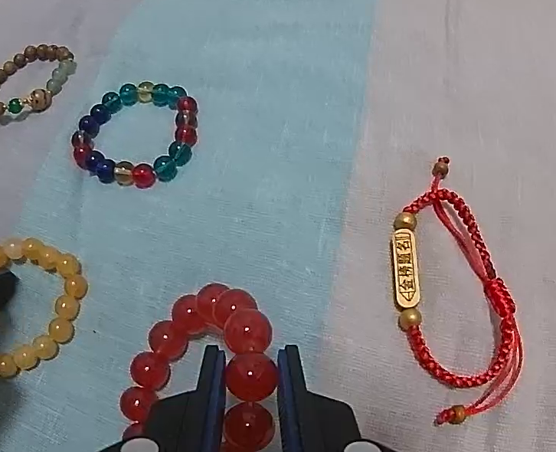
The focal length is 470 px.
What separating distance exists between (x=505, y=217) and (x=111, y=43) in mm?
231

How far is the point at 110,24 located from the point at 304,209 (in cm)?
18.4

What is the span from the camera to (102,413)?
0.507ft

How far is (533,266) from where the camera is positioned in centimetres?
17.2

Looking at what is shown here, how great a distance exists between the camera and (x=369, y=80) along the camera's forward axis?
0.746 feet

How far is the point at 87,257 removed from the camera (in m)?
0.184

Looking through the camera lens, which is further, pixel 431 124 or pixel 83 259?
pixel 431 124

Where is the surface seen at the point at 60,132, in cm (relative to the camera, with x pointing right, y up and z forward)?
(-10.9, 4.8, 21.7)

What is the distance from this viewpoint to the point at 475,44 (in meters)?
0.246

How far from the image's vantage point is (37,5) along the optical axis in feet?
0.943

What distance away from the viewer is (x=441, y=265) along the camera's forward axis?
170 millimetres

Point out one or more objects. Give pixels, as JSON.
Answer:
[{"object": "red bead bracelet", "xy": [177, 329]}]

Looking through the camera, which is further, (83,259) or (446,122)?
(446,122)

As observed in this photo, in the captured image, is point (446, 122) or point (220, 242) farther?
point (446, 122)

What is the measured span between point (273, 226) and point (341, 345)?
5.4 cm

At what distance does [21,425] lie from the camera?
15.2 cm

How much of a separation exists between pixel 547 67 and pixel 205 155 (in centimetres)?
20.5

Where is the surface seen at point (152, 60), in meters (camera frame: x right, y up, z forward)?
(-0.068, 0.091, 0.241)
